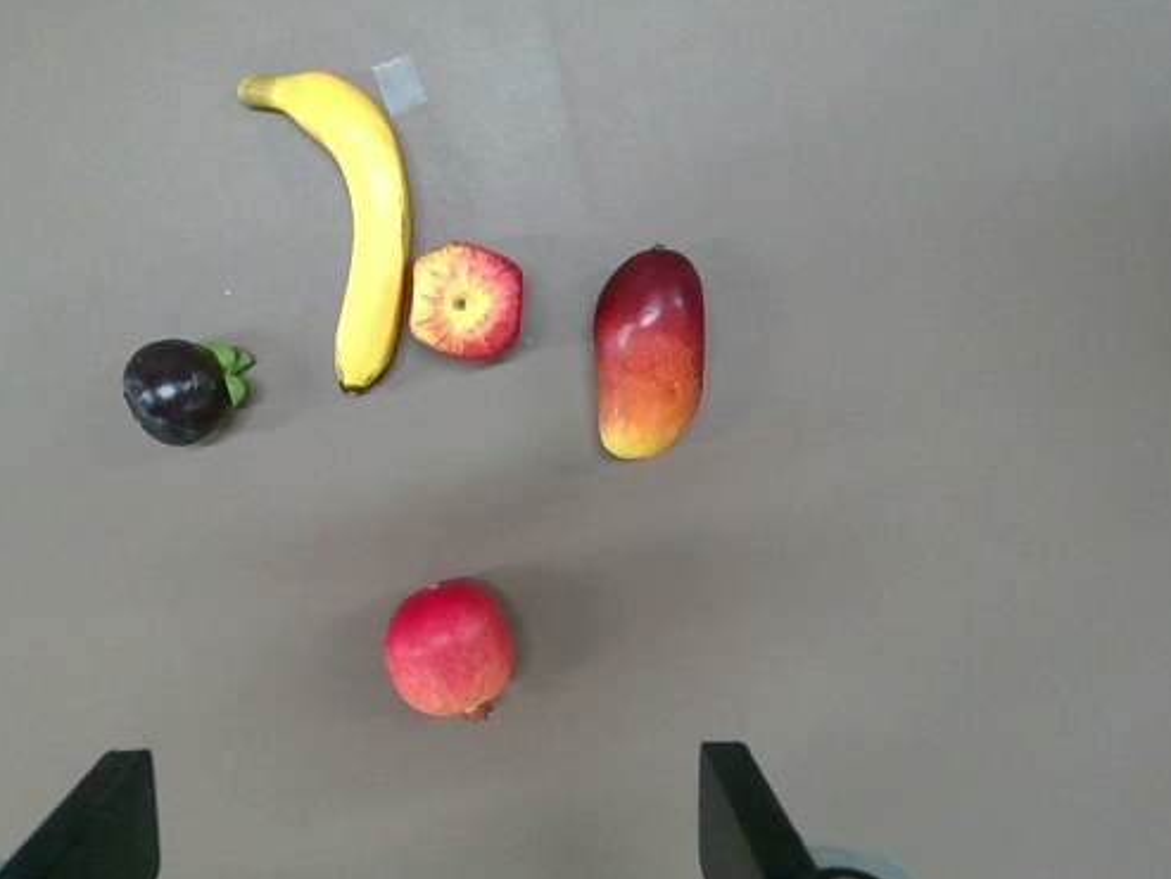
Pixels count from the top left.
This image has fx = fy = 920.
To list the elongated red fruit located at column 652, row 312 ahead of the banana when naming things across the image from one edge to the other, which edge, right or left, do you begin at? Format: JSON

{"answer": "right"}

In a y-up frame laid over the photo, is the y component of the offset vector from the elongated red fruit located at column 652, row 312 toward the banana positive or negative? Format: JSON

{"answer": "positive"}

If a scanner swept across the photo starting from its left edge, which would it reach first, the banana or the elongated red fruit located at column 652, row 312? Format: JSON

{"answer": "the banana"}

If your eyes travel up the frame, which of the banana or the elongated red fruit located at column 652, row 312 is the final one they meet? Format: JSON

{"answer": "the banana"}

